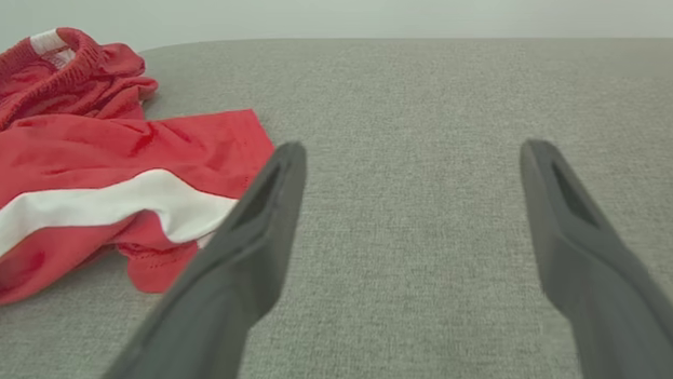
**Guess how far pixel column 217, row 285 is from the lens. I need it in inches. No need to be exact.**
3 inches

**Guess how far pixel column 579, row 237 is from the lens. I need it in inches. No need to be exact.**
3 inches

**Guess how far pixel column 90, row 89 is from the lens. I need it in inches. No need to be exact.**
14 inches

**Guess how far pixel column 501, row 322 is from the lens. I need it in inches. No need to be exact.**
8 inches

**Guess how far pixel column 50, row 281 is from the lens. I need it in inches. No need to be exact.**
10 inches

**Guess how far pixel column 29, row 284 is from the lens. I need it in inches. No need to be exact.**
10 inches

